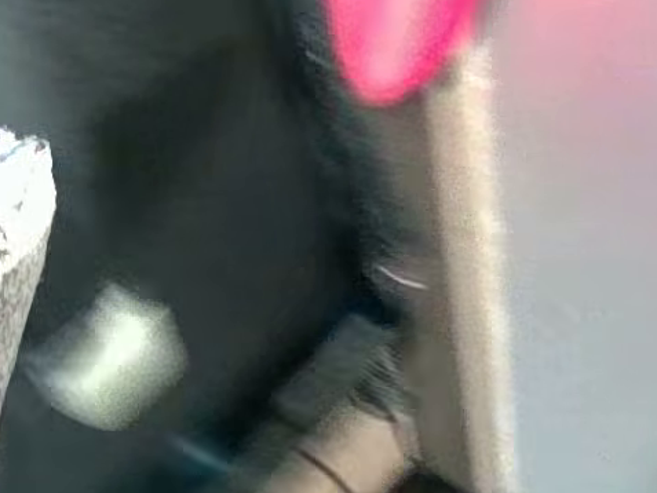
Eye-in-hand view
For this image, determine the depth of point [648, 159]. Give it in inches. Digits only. 15
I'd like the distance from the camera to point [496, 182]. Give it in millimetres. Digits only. 447
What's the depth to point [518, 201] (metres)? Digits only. 0.44
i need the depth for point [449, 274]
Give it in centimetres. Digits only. 51
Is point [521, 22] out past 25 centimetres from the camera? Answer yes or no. Yes.
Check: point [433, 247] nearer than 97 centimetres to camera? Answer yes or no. Yes.
